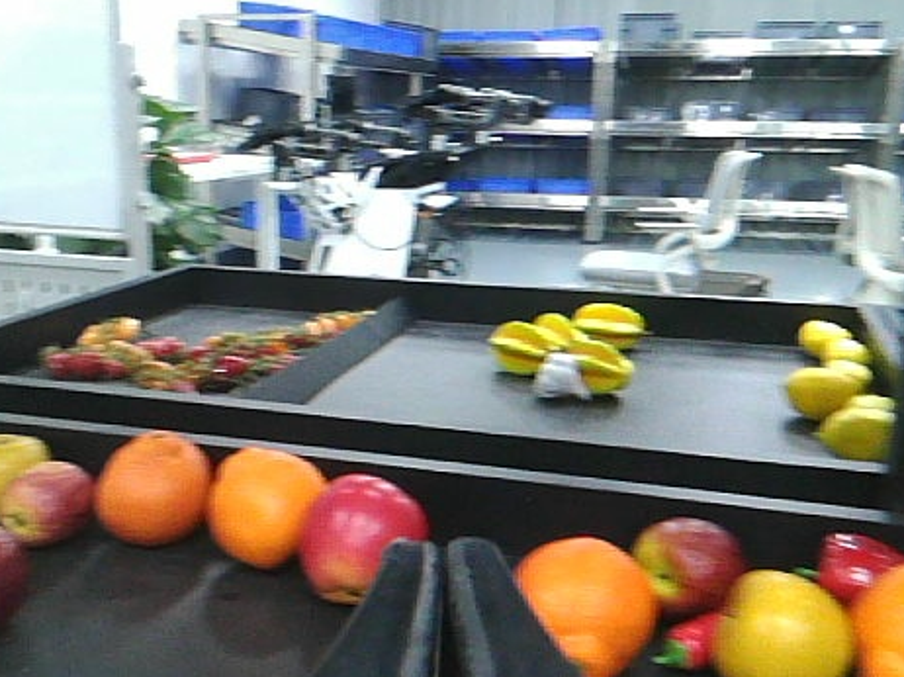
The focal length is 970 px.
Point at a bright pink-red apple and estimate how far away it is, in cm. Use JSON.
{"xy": [359, 513], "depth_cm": 70.2}
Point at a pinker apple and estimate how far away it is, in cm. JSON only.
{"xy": [45, 499], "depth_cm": 80.0}
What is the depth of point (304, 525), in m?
0.724
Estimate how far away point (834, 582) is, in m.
0.666
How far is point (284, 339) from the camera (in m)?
1.409
